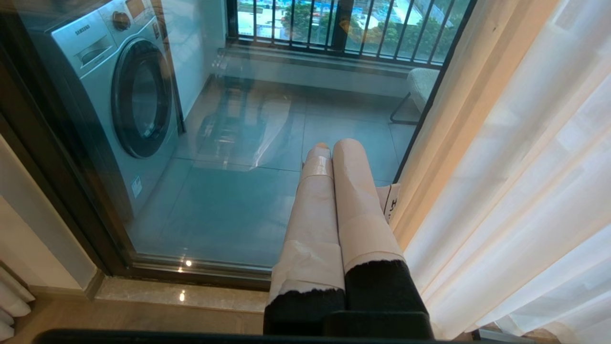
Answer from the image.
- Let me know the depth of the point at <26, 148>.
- 71 cm
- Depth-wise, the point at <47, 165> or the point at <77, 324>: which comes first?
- the point at <47, 165>
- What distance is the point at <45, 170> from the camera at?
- 76 cm
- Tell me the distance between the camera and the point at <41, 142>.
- 70 cm
